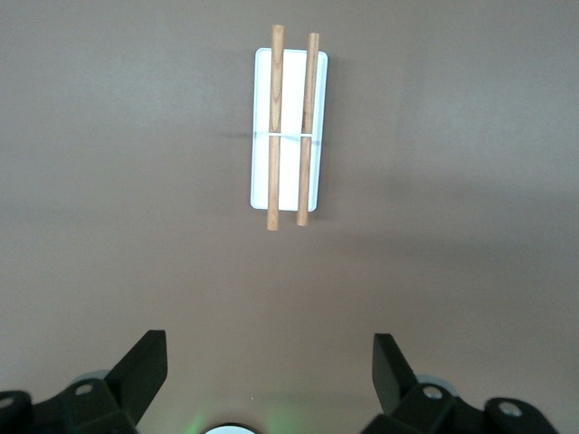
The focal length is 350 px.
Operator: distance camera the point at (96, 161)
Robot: The depth is 0.550 meters.
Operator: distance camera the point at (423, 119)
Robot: The depth is 0.542 meters.
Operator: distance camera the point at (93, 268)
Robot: The depth is 0.593 meters.
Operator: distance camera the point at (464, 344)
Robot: The depth is 0.639 meters.
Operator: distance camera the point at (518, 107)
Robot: The depth is 0.539 meters.
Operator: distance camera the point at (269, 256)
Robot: The depth is 0.593 meters.
